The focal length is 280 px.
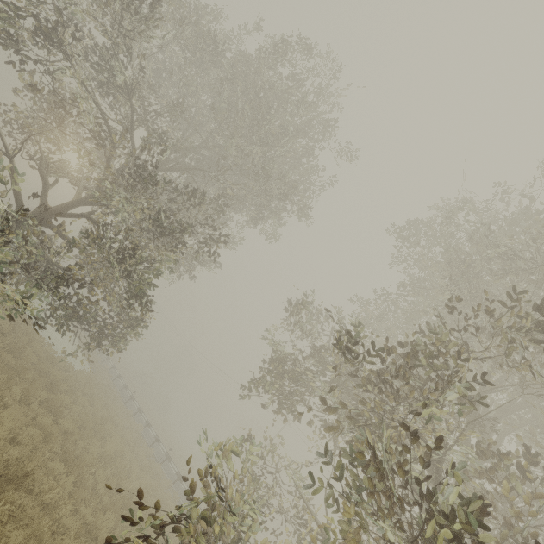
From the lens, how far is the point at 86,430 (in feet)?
37.9

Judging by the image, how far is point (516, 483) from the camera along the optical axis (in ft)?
16.7

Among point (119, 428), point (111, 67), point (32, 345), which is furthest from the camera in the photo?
point (119, 428)

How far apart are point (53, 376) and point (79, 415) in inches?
82.0

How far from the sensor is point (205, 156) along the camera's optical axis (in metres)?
14.0

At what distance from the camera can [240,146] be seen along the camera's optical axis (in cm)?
1147

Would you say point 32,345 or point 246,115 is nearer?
point 246,115

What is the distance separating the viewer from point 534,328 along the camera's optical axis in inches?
178

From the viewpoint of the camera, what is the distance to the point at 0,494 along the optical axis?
19.2ft

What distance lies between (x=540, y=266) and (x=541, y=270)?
1.60ft

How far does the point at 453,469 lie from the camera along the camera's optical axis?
3244 mm

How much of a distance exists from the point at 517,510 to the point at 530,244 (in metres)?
6.91

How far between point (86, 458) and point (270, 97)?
56.0 ft

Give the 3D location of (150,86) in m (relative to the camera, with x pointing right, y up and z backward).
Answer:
(-5.33, 8.12, -12.07)

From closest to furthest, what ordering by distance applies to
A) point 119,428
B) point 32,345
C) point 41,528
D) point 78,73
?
point 41,528
point 78,73
point 32,345
point 119,428

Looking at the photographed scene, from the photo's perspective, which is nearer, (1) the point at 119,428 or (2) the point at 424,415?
(2) the point at 424,415

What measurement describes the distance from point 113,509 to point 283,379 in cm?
666

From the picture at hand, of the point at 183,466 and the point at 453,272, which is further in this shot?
the point at 183,466

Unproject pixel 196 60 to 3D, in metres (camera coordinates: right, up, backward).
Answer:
(-3.35, 9.44, -12.32)

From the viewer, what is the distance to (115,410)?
19.2 meters

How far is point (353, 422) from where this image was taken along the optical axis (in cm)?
578
